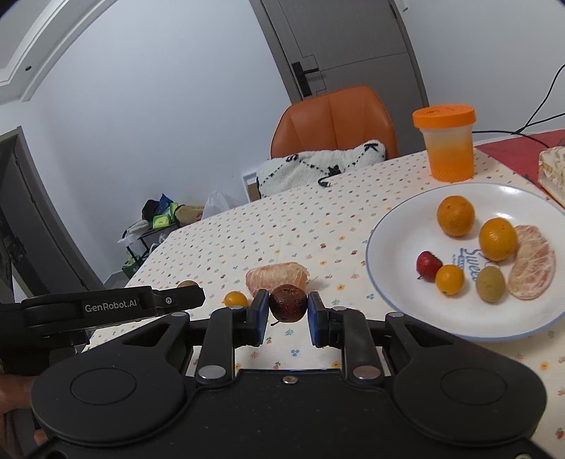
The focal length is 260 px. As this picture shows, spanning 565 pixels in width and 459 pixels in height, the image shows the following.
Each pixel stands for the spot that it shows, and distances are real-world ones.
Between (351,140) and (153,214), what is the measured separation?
153.8cm

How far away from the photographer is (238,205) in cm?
173.5

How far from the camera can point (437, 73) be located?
1.114 metres

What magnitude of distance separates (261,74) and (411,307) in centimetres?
166.2

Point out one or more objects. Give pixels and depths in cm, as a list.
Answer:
- white plate (399,244): 24.1 cm
- dark red-brown fruit (288,304): 12.7 cm

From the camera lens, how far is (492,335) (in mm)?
113

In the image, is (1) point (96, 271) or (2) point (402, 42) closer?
(2) point (402, 42)

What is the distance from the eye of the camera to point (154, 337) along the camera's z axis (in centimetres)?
7.7

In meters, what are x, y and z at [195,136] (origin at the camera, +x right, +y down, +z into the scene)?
(-0.649, -0.669, 1.649)

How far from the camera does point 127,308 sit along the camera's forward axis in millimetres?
116

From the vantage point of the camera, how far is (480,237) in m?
0.191

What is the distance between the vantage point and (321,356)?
0.191 meters

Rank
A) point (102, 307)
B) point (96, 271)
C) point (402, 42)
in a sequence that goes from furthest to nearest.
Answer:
point (96, 271)
point (402, 42)
point (102, 307)

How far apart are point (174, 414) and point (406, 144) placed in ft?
6.049

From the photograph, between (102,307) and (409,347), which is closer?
(409,347)

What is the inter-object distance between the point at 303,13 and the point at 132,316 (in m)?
1.769

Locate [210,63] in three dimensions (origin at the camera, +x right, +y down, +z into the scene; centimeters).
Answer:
(-51.1, -110.2, 140.0)

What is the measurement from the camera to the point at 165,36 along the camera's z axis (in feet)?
4.217
